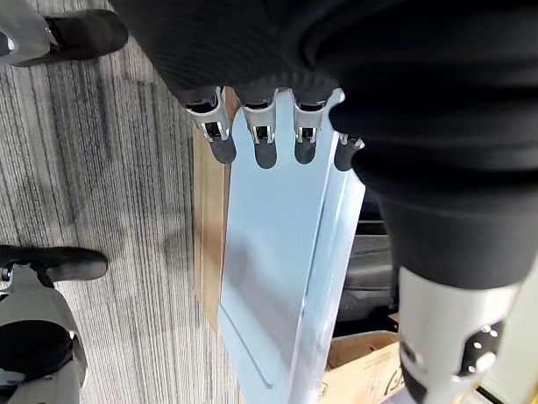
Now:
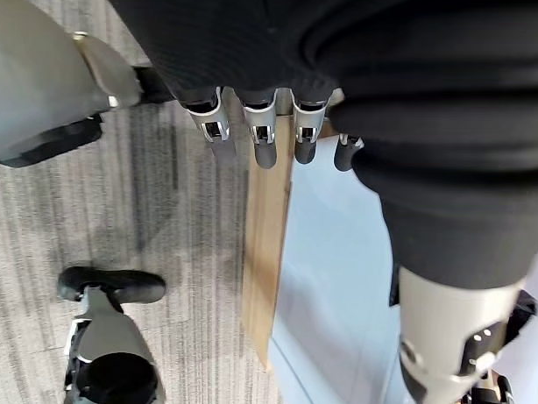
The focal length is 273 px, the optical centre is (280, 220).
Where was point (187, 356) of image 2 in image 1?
[140, 331]
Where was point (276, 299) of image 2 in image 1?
[223, 265]
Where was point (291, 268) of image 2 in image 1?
[234, 235]
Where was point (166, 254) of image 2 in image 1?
[105, 229]
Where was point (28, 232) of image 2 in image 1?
out of view
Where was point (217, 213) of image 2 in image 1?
[160, 184]
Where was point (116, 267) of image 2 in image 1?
[47, 244]
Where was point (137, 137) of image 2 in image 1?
[57, 98]
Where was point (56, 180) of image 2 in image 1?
out of view
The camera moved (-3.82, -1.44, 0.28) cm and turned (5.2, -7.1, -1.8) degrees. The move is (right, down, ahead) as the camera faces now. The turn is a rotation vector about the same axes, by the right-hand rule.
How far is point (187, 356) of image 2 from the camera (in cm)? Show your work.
In image 1: (140, 331)
Lens distortion: small
With the camera's turn undone = (140, 331) rotated by (-5.2, 7.1, 1.8) degrees = (172, 350)
Parallax in x = 172 - 187 = -15 px
Pixels from centre = 172 - 280 = -108 px
Depth = (focal length · move right - pixels from centre · move ahead) / parallax = (273 · (-3.82) - (-108) · 0.28) / (-15) = (-1042.86 - (-30.24)) / (-15) = -1012.62 / (-15) = 67.5 cm
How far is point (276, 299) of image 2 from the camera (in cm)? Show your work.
In image 1: (223, 265)
Lens distortion: small
With the camera's turn undone = (223, 265) rotated by (-5.2, 7.1, 1.8) degrees = (255, 289)
Parallax in x = 255 - 276 = -21 px
Pixels from centre = 255 - 280 = -25 px
Depth = (focal length · move right - pixels from centre · move ahead) / parallax = (273 · (-3.82) - (-25) · 0.28) / (-21) = (-1042.86 - (-7)) / (-21) = -1035.86 / (-21) = 49.3 cm
